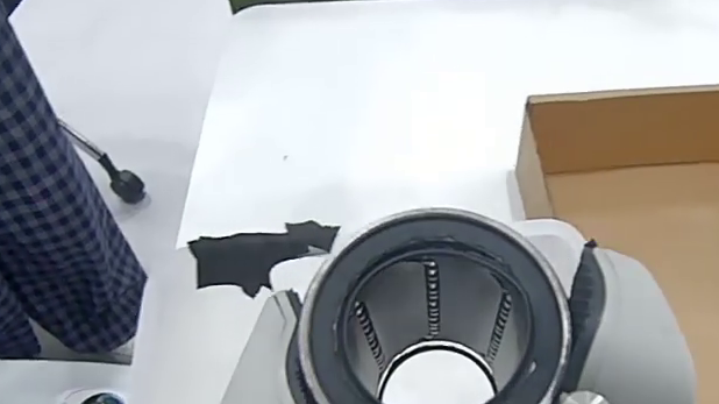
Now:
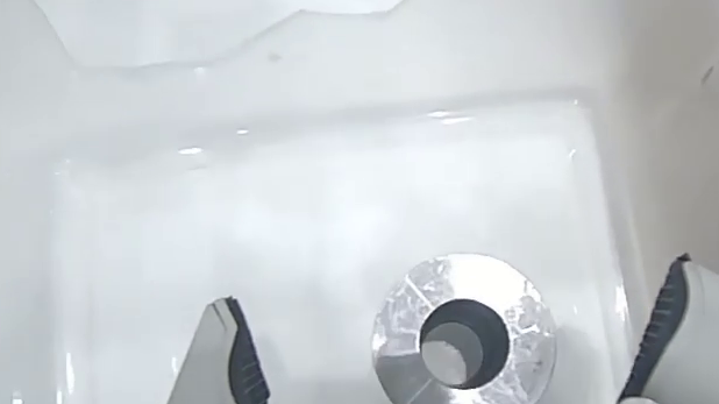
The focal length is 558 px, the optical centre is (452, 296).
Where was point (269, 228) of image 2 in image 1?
hidden
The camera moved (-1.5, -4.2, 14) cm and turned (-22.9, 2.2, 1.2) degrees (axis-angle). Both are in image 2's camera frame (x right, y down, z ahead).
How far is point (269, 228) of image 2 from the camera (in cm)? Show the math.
In image 1: hidden, so can't triangulate
Depth by eye ~ 16.8 cm
